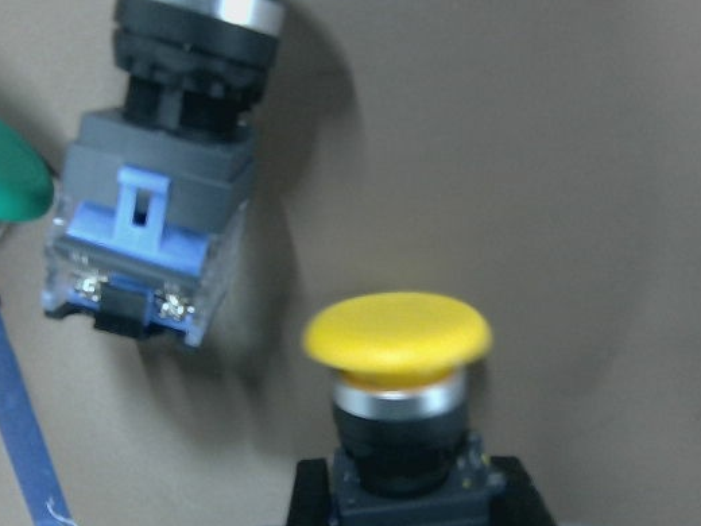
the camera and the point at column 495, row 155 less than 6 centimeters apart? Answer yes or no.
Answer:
No
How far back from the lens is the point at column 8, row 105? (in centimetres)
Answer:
14.4 centimeters
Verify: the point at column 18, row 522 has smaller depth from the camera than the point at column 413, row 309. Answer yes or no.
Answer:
No
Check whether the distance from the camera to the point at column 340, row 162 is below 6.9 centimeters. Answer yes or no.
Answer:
No
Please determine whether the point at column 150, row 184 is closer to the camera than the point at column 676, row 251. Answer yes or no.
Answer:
Yes
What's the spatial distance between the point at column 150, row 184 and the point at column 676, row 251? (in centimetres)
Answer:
12.5 centimeters
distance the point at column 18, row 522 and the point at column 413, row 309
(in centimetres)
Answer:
12.0 centimeters
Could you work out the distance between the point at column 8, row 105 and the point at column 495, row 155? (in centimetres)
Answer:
11.3 centimeters
